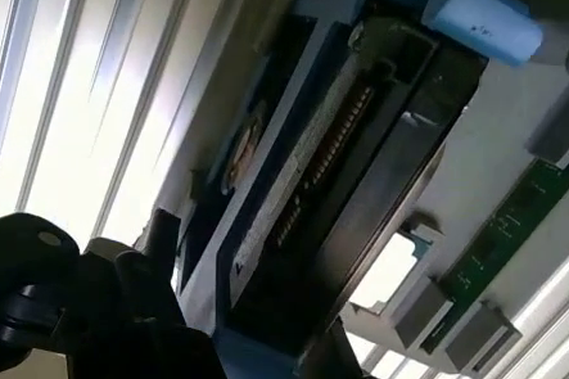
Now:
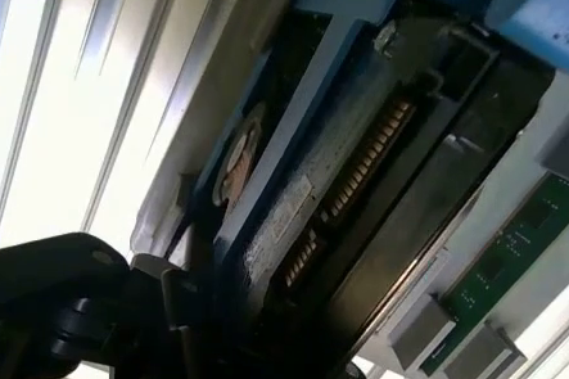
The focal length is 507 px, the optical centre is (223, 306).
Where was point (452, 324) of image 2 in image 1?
[450, 304]
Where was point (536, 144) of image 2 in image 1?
[524, 132]
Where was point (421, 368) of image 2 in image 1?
[422, 346]
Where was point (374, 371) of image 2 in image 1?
[376, 352]
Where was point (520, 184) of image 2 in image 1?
[510, 170]
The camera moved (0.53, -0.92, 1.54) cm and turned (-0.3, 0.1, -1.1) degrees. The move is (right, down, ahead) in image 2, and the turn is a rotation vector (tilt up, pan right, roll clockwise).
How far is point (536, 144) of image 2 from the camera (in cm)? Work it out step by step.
In image 1: (524, 132)
Lens distortion: small
Corrected for the turn = (524, 132) rotated by (0.3, -0.1, 1.1) degrees = (527, 135)
Shift in x = 527 - 536 = -9 px, too small to triangulate
Depth by eye ≈ 21.7 cm
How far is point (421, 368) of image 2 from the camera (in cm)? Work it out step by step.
In image 1: (422, 346)
Lens distortion: small
Corrected for the turn = (422, 346) rotated by (0.3, -0.1, 1.1) degrees = (420, 347)
Shift in y = 347 - 368 = -21 px
Pixels from centre = 347 - 306 = 41 px
Depth = (focal length * move down - pixels from centre * move ahead) / shift = (507 * (-0.92) - 41 * 1.54) / (-21) = (-466.44 - 63.14) / (-21) = -529.58 / (-21) = 25.2 cm
